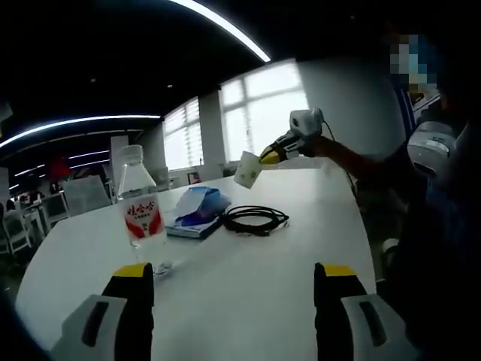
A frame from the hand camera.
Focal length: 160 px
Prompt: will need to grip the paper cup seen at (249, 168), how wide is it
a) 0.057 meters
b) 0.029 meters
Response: a

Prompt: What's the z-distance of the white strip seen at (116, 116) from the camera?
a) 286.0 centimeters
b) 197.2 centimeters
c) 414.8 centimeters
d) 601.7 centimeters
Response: a

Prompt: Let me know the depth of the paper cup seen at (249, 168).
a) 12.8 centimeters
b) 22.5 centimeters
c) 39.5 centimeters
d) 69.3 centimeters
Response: c

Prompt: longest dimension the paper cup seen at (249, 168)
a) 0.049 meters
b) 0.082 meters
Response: b

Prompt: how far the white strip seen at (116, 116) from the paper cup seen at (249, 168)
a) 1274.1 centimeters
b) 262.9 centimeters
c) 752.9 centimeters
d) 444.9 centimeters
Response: d

